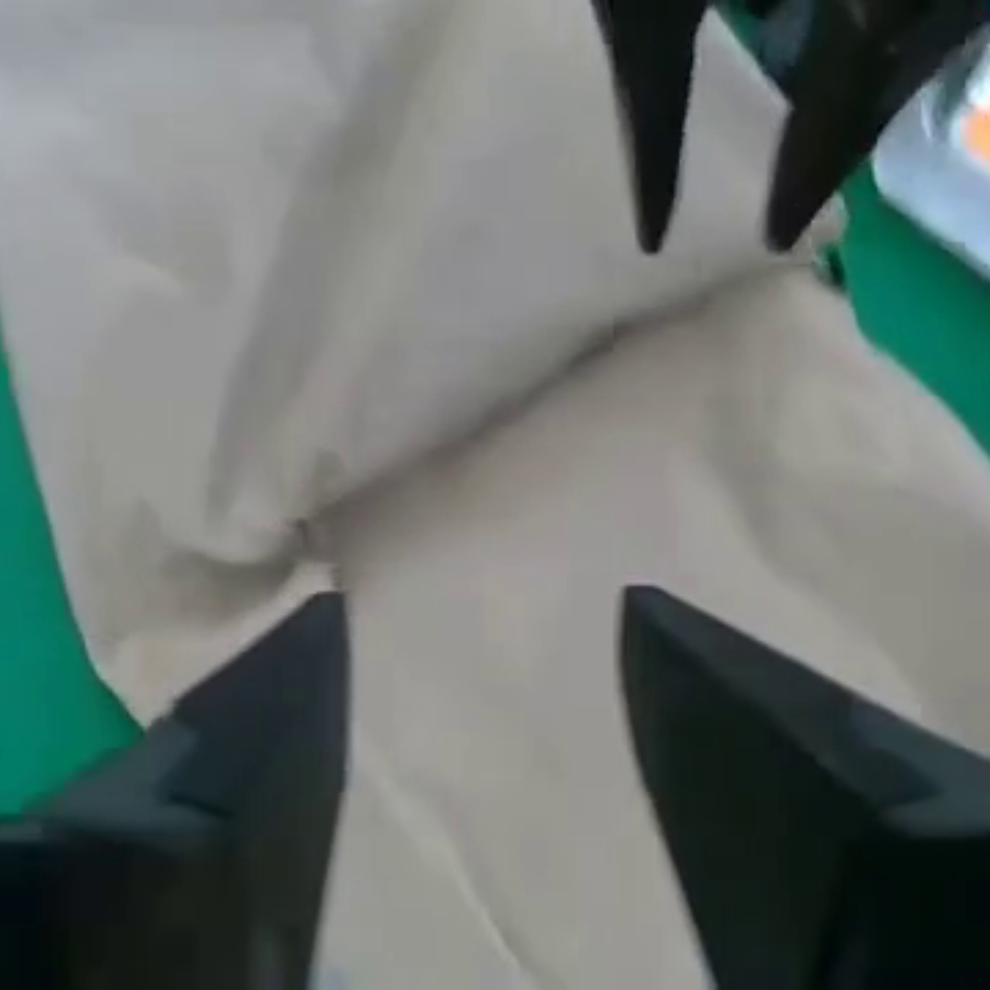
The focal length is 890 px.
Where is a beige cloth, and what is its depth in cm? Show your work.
Position in the image: (298, 182)
Edges: (70, 591), (822, 288)
Size in the image = √((822 − 70)² + (591 − 288)²) = 811 px
Real size ≈ 26.9 cm
Depth = focal length × real size ÷ size in the image = 890 × 26.9 ÷ 811 = 29.5 cm
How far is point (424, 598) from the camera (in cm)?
28.7
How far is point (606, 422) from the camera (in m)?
0.300
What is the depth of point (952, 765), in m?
0.063
